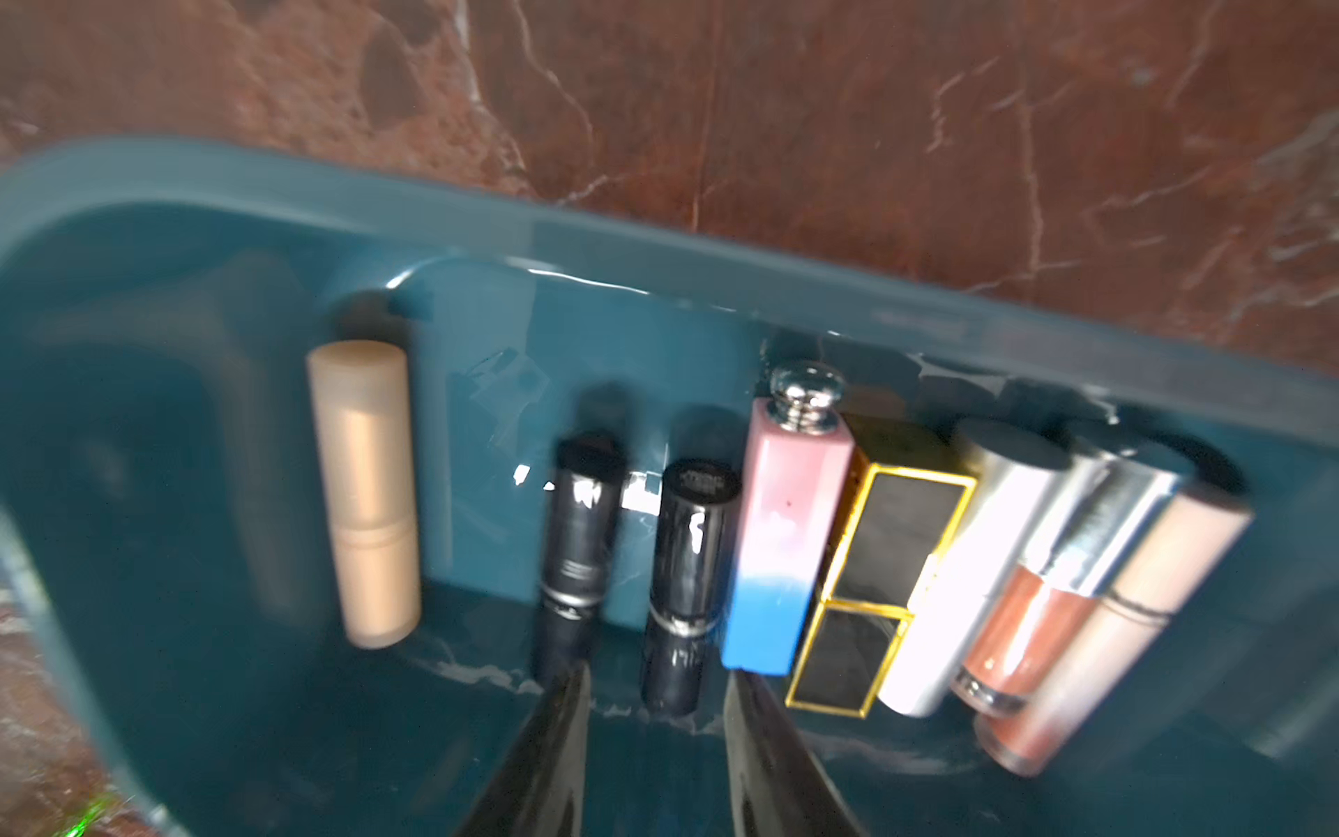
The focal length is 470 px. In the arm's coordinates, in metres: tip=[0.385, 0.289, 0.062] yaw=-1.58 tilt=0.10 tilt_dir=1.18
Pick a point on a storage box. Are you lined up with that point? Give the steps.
Storage box: at (653, 245)
Going straight down, the gripper lands at: (669, 583)
Offset right in the image ≈ 0.001 m
Offset up in the image ≈ 0.081 m
Image right, in the arm's axes = (cos(yaw), sin(yaw)) = (cos(-1.58), sin(-1.58)) = (-0.009, -1.000)
Image up, in the arm's axes = (-sin(yaw), cos(yaw)) = (1.000, -0.009)
Move = offset right × image right + offset up × image up = 0.001 × (-0.009, -1.000) + 0.081 × (1.000, -0.009) = (0.081, -0.002) m
New position = tip + move = (0.385, 0.289) + (0.081, -0.002) = (0.466, 0.287) m
Distance to move = √(0.081² + (-0.002)²) = 0.081 m
Lined up (within 0.02 m)? 0.081 ≥ 0.02, so no
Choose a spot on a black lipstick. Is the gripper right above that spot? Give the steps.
Black lipstick: at (685, 581)
Going straight down, the gripper lands at: (669, 583)
Offset right in the image ≈ 0.004 m
Offset up in the image ≈ 0.001 m
Image right, in the arm's axes = (cos(yaw), sin(yaw)) = (cos(-1.58), sin(-1.58)) = (-0.009, -1.000)
Image up, in the arm's axes = (-sin(yaw), cos(yaw)) = (1.000, -0.009)
Move = offset right × image right + offset up × image up = 0.004 × (-0.009, -1.000) + 0.001 × (1.000, -0.009) = (0.001, -0.004) m
New position = tip + move = (0.385, 0.289) + (0.001, -0.004) = (0.386, 0.285) m
Distance to move = √(0.001² + (-0.004)²) = 0.004 m
Lined up (within 0.02 m)? 0.004 < 0.02, so yes
